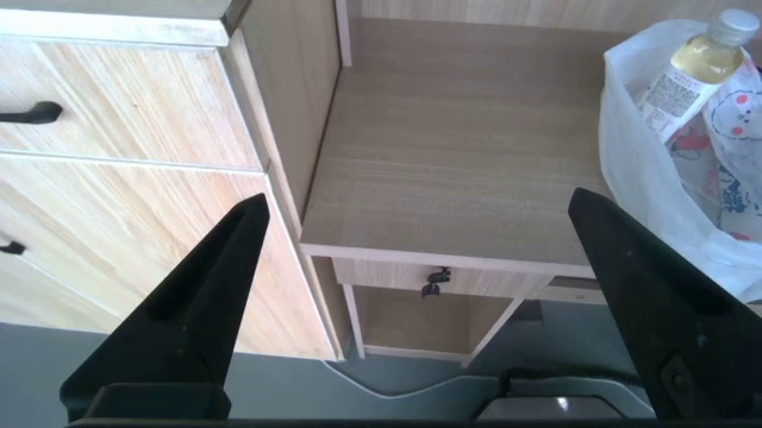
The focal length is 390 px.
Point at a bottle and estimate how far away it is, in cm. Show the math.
Location: (707, 58)
Endpoints: (676, 51), (718, 88)
Size in the image = √((718 - 676)² + (88 - 51)²) = 56 px
Physical size ≈ 6.0 cm
Distance = focal length × physical size / size in the image = 390 × 6.0 / 56 = 41.8 cm
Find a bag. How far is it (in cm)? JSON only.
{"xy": [641, 176], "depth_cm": 40.3}
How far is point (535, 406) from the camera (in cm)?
100.3
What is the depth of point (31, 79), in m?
0.29
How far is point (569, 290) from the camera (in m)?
0.53
